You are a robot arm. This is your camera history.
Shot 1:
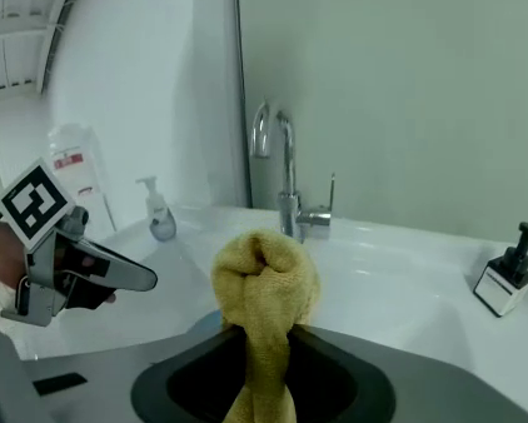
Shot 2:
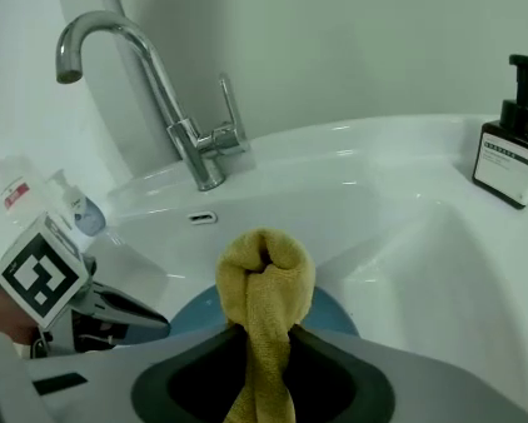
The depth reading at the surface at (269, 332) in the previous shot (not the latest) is 0.085 m.
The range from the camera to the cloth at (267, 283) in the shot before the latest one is 0.093 m.
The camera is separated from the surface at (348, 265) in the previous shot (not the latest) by 0.309 m.
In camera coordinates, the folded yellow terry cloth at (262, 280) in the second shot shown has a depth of 0.092 m.
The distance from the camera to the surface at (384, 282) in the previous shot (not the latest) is 0.272 m.
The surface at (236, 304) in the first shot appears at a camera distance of 0.095 m.
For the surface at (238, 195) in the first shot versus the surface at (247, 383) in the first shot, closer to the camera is the surface at (247, 383) in the first shot.
